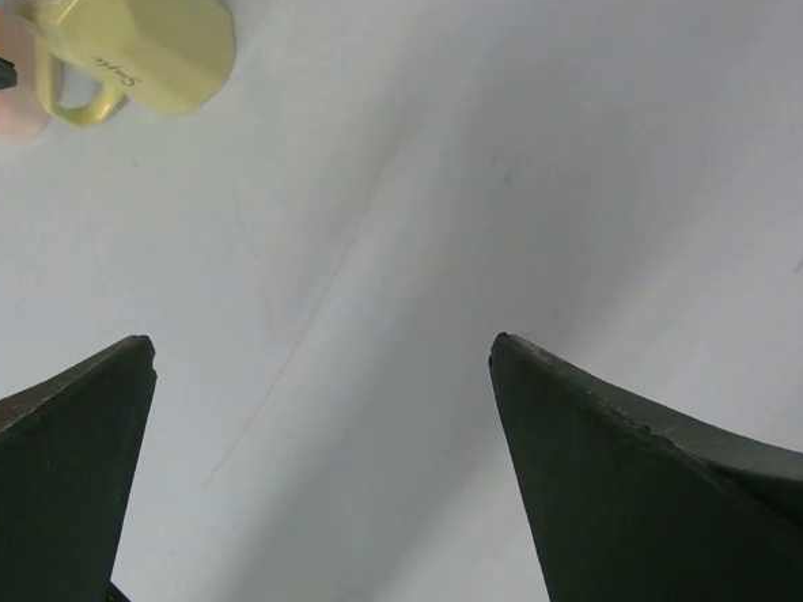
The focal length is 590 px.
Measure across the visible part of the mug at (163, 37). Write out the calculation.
Actual size ≈ 10.7 cm
Endpoints: (40, 37), (233, 37)
Apparent size = 233 - 40 = 193 px
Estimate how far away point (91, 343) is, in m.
0.388
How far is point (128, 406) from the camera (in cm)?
13.0
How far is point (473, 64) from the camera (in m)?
0.313
